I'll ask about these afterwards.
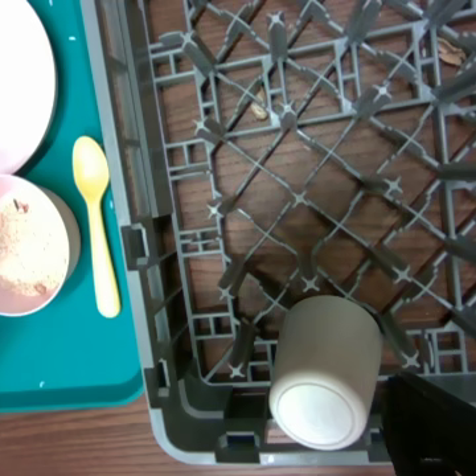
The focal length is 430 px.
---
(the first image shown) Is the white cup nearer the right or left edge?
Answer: right
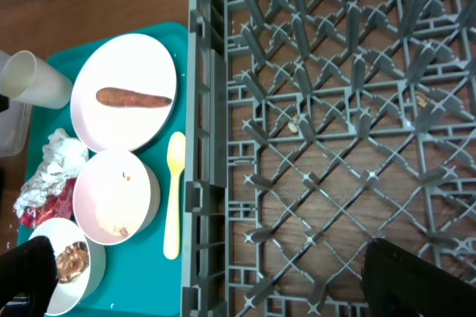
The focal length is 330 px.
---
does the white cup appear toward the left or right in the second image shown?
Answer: left
